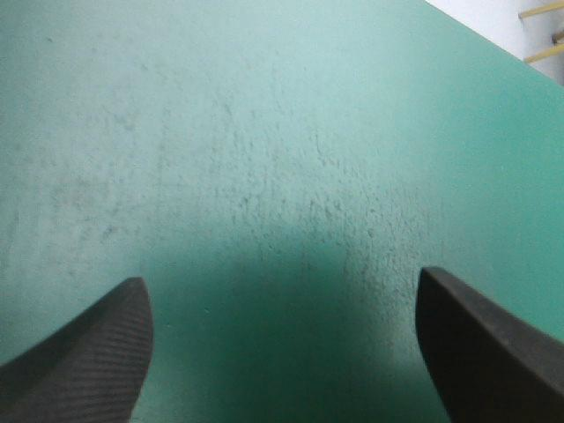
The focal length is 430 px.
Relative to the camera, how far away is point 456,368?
0.328 feet

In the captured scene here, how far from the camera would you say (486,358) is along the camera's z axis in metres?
0.09

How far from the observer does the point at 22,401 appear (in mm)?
67

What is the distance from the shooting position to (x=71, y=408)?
7.9cm

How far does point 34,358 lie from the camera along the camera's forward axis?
0.278 feet

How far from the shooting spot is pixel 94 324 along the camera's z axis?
94 millimetres

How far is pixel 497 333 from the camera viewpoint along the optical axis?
3.31 inches

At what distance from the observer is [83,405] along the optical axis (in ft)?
0.27

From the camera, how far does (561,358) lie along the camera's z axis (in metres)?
0.08

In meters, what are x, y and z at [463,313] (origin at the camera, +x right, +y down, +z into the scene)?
(0.040, 0.027, 0.094)

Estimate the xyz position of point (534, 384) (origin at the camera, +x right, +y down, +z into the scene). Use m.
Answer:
(0.041, 0.031, 0.070)

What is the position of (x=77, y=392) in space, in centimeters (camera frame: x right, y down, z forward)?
(-3.7, 3.8, 8.1)

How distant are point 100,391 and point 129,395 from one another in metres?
0.02
